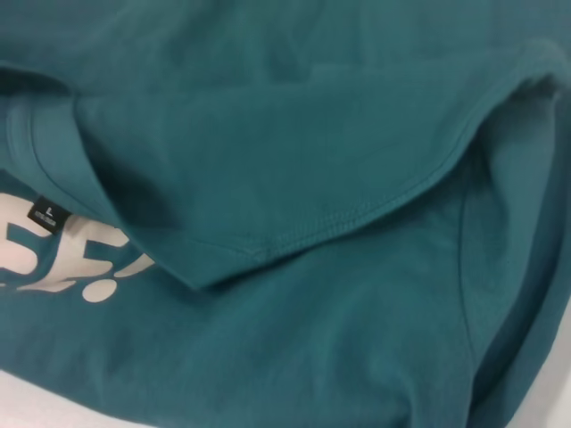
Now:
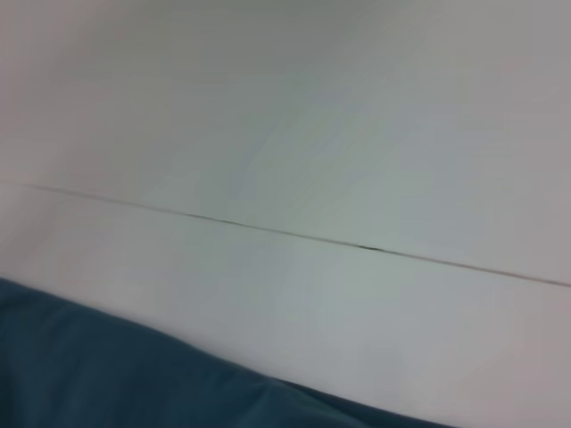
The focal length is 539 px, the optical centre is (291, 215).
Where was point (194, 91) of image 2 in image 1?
out of view
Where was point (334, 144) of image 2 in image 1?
out of view
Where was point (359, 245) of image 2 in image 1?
out of view
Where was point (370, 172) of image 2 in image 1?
out of view
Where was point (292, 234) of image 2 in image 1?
out of view
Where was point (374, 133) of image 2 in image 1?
out of view
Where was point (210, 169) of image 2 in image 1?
out of view
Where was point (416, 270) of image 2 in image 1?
out of view
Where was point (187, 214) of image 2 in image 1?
out of view
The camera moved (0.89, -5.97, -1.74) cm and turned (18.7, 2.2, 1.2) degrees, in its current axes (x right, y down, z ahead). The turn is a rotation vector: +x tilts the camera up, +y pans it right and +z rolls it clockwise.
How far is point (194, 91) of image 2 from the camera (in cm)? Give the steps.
Match in image 1: out of view, so can't triangulate
Depth by eye ≈ 56.0 cm
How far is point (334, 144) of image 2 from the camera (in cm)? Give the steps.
Match in image 1: out of view, so can't triangulate
Depth by eye ≈ 46.5 cm
